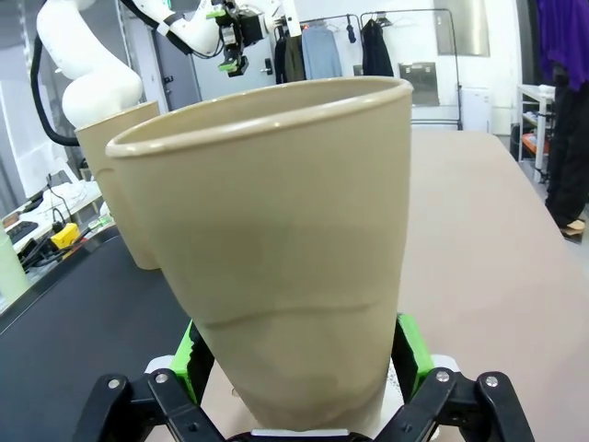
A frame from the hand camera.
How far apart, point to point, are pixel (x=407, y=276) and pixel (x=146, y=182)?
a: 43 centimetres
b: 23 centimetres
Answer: b: 23 centimetres
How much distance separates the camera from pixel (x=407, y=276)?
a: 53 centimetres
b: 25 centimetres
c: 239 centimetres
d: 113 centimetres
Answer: b: 25 centimetres
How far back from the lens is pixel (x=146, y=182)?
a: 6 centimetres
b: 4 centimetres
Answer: a: 6 centimetres
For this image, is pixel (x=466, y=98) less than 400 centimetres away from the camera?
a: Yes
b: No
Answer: a: Yes
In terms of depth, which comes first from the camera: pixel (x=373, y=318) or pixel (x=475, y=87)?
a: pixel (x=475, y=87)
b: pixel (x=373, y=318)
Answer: b: pixel (x=373, y=318)
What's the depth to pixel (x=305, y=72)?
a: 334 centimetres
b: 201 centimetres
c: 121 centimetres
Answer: a: 334 centimetres
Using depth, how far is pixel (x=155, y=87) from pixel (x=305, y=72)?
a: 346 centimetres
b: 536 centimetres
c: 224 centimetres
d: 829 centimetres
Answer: c: 224 centimetres
